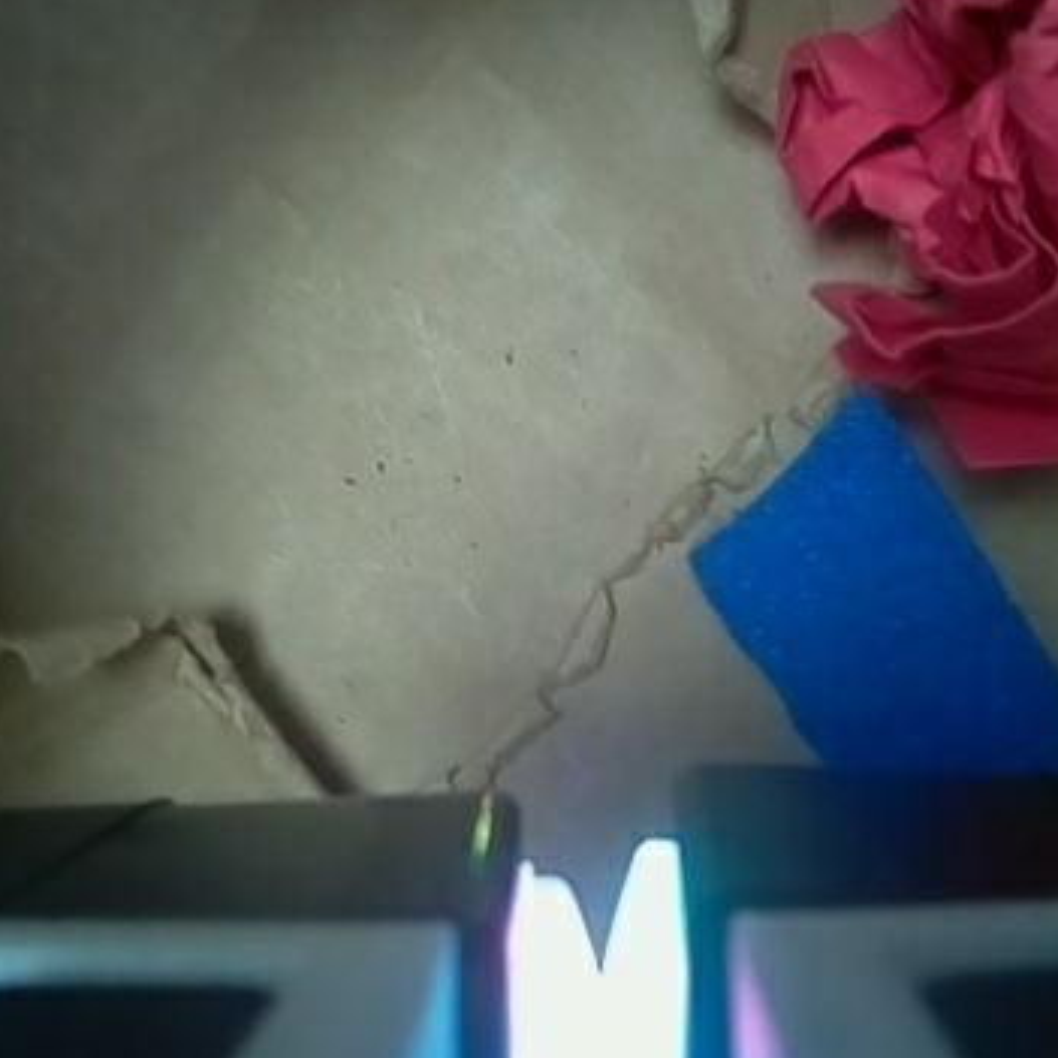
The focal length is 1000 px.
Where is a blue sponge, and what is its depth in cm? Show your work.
Location: (851, 583)
Edge pixels: (788, 708), (994, 571)
Size in the image = sqrt((994 - 788)^2 + (708 - 571)^2) = 247 px
Real size ≈ 3.1 cm
Distance = focal length * real size / size in the image = 1000 * 3.1 / 247 = 12.6 cm
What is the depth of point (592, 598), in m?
0.132
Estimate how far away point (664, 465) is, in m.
0.131
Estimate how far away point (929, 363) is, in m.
0.098
